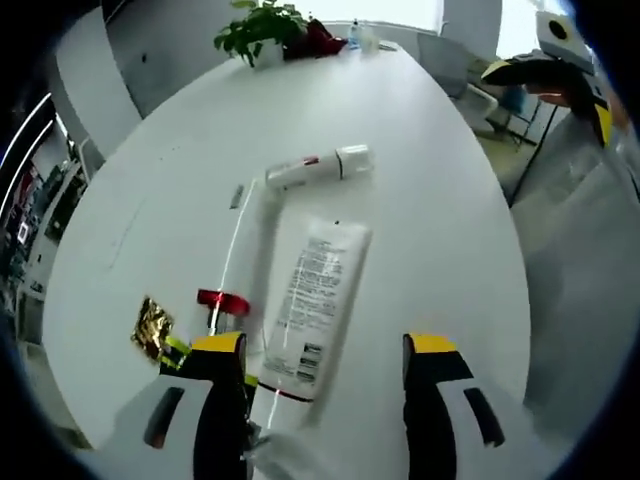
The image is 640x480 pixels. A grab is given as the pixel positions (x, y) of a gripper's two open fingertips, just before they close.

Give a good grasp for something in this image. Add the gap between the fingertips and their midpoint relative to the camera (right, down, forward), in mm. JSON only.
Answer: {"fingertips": [[271, 308], [354, 323]], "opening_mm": 69, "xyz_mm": [-10, 61, 161]}

